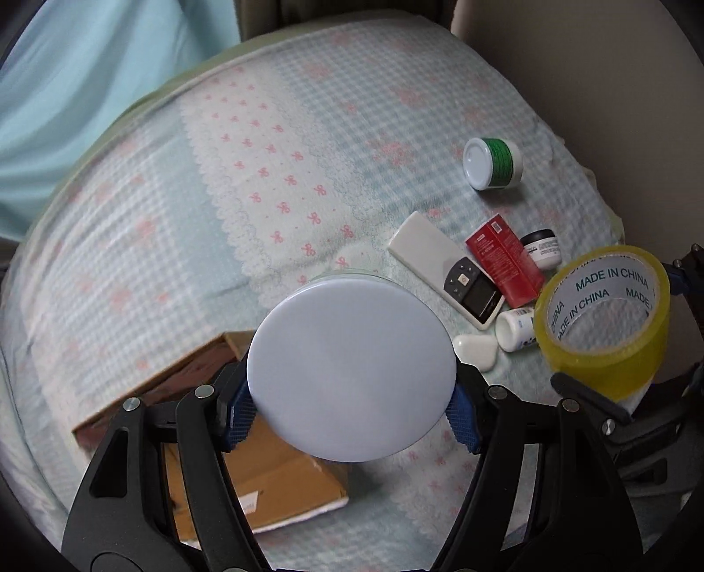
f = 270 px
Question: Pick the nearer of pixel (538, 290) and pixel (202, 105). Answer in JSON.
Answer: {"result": "pixel (538, 290)"}

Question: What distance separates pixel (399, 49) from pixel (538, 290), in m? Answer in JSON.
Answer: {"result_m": 0.461}

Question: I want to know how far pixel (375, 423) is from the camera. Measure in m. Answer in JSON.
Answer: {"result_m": 0.084}

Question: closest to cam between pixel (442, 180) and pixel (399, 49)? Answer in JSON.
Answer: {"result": "pixel (442, 180)"}

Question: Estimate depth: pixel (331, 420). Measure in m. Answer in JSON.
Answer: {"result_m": 0.084}

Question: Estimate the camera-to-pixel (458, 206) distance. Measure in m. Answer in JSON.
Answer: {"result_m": 0.309}

